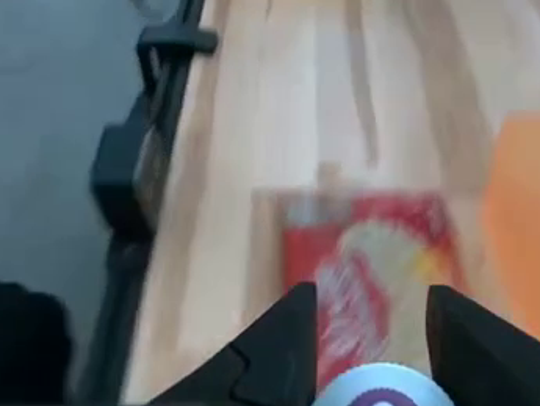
Q: From the camera, how far is the spot at (421, 60)? Write numbers in words.
A: Seventeen inches.
Q: From the camera, how far is the spot at (155, 289)? Write numbers in words.
A: Eleven inches.
Q: From the camera, how far is the spot at (138, 213)? Write numbers in words.
A: Eleven inches.
Q: From the camera, how far is the spot at (398, 326)? Write numbers in words.
A: Ten inches.
Q: From the camera, how far is the spot at (282, 68)? Write numbers in words.
A: Sixteen inches.
